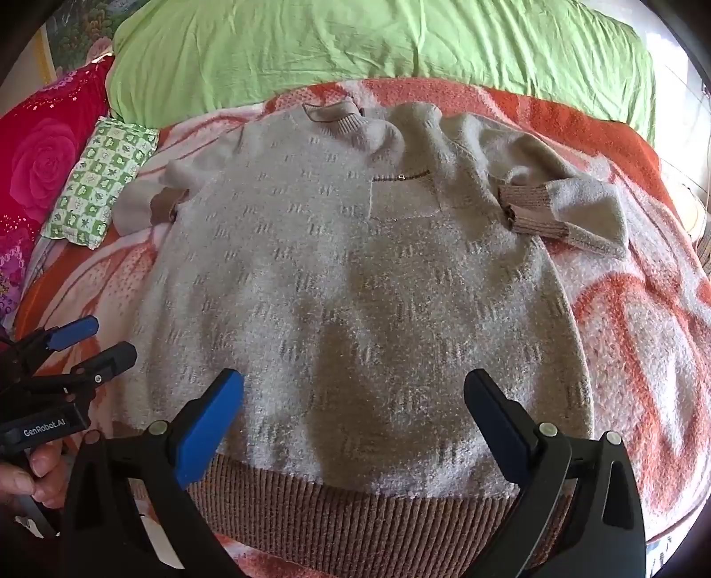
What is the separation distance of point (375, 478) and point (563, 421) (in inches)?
5.42

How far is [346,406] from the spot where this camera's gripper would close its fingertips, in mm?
77

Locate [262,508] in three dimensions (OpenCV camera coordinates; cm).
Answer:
(-6.6, 15.7, 14.8)

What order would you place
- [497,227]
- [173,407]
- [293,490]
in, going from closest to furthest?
[293,490] → [173,407] → [497,227]

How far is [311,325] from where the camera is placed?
0.234 metres

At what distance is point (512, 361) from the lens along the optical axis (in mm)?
177

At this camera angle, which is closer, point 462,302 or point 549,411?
point 549,411

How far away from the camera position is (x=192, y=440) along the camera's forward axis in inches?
2.66

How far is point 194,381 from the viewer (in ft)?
0.685

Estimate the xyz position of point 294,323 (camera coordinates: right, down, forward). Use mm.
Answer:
(-51, 26, 236)

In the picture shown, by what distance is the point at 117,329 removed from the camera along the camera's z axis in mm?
259

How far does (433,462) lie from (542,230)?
238mm

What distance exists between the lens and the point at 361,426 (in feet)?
0.585

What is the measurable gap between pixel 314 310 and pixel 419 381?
0.358 feet

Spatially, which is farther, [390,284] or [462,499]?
[390,284]

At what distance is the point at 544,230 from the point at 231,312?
32.3cm

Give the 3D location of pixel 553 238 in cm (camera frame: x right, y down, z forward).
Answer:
(21.7, -6.0, 23.3)

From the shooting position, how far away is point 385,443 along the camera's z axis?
165 mm

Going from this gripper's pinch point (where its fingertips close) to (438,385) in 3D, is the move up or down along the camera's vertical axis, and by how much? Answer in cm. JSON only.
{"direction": "down", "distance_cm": 2.7}

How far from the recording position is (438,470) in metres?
0.142

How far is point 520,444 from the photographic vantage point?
65 mm

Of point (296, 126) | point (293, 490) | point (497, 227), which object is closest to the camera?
point (293, 490)

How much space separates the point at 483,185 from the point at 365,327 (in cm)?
21.0

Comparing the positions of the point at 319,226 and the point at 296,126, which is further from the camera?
the point at 296,126

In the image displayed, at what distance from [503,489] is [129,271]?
1.586 ft

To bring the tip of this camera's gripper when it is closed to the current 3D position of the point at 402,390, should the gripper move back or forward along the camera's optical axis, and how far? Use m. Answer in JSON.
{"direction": "forward", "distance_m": 0.055}

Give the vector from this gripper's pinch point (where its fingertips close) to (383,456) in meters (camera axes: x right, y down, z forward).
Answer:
(0.019, 0.071, 0.030)
